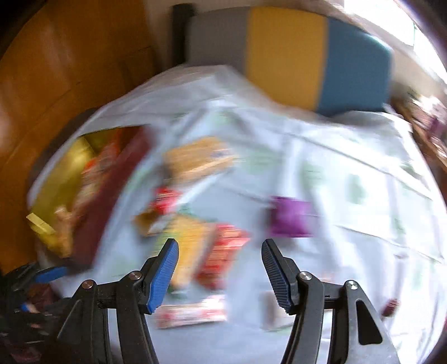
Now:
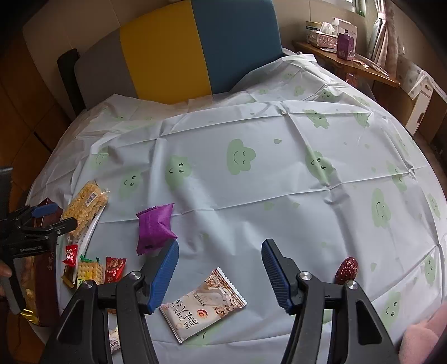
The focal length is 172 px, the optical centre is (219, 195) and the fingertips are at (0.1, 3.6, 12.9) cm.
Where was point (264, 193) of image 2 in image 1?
[366, 228]
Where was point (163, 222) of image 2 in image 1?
[303, 216]
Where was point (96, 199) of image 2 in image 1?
[226, 159]
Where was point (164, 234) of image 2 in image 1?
[305, 228]
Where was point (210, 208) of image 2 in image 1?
[333, 221]
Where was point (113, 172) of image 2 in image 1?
[240, 142]
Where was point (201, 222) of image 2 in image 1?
[326, 230]
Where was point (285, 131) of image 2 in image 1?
[385, 187]
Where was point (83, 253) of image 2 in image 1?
[187, 205]
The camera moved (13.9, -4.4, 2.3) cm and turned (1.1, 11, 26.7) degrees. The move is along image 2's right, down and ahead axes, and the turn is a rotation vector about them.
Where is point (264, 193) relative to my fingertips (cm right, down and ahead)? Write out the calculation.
Match in image 1: (366, 228)
Lens distortion: too large to triangulate
Depth ≈ 21.7 cm
Right of the camera = (x - centre x) × depth / focal length = (264 - 219) × 21.7 / 172 = 5.7 cm
Down from the camera = (y - centre y) × depth / focal length = (193 - 195) × 21.7 / 172 = -0.3 cm
Offset = (right, down, depth) - fingertips = (5.7, -0.3, 21.7) - (0.1, 3.6, 12.9) = (5.6, -3.9, 8.8) cm
Would the fingertips close on that exact spot? no
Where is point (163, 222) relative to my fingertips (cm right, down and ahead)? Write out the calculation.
Match in image 1: (303, 216)
Lens distortion: too large to triangulate
Depth ≈ 19.6 cm
Right of the camera ≈ -6.7 cm
Down from the camera ≈ 3.2 cm
Offset = (right, down, depth) - fingertips = (-6.7, 3.2, 19.6) - (0.1, 3.6, 12.9) = (-6.8, -0.4, 6.7) cm
Would the fingertips close on that exact spot? no
